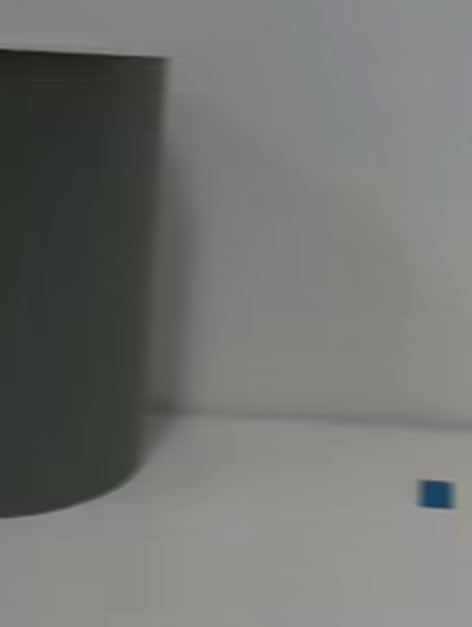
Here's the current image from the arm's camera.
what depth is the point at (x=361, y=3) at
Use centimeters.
About 55.7 centimetres
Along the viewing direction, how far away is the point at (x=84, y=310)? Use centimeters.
About 47.3 centimetres
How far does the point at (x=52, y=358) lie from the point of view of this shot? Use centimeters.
About 47.1 centimetres
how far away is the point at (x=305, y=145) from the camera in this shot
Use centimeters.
About 58.3 centimetres
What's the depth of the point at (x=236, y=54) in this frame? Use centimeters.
About 57.4 centimetres
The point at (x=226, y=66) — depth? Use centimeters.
About 57.6 centimetres
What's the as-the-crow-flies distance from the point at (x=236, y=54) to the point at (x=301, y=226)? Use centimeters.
About 10.7 centimetres
